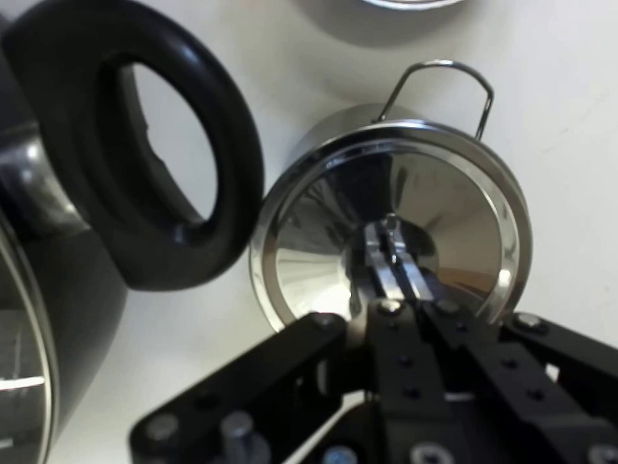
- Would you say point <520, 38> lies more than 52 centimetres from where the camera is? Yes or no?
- No
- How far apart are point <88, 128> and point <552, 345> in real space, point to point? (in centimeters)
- My estimate is 12.5 centimetres.
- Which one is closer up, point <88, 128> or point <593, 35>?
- Point <88, 128>, it seems.
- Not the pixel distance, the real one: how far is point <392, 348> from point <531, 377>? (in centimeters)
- About 2.8 centimetres apart.
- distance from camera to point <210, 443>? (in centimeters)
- Somewhere near 8.5 centimetres.
